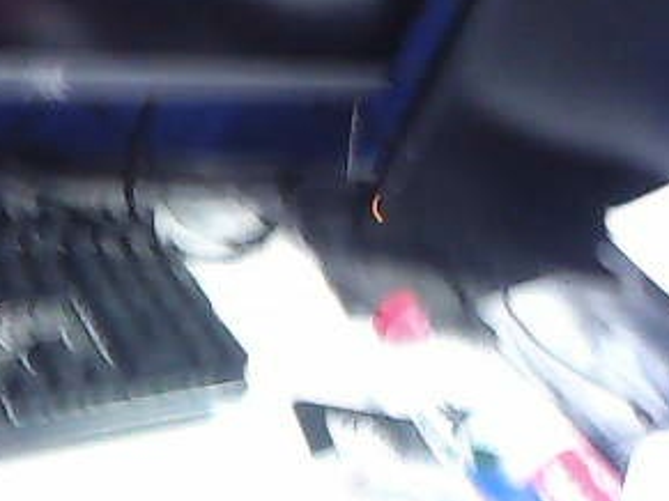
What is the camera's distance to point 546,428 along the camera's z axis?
1.943ft

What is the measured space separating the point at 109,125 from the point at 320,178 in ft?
0.656

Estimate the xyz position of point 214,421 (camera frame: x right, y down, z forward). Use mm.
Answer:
(-63, 90, 556)

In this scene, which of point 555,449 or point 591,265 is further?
point 591,265

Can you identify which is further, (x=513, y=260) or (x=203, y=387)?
(x=513, y=260)

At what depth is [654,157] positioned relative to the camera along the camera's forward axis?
80.3cm

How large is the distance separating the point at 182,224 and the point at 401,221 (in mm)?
155

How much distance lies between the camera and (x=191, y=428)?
21.33 inches

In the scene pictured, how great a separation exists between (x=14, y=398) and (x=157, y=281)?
4.65 inches

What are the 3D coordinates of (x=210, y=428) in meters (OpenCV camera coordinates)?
(-0.065, 0.093, 0.549)

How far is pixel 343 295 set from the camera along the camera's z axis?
732 millimetres

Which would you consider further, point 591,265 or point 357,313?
point 591,265

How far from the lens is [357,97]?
684 mm

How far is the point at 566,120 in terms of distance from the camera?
740 mm

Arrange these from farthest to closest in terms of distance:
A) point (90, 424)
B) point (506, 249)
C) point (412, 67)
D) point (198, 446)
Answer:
point (506, 249) → point (412, 67) → point (198, 446) → point (90, 424)

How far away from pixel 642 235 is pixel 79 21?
408 mm

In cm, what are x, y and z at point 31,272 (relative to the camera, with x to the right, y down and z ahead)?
(-14.9, 1.1, 50.5)

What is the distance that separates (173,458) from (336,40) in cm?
27.0

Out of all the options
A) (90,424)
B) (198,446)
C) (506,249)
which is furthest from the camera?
(506,249)

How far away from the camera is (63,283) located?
0.513 metres

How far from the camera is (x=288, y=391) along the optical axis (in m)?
0.610

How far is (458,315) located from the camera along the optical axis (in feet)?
2.535

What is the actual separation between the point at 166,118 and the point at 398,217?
17.9cm
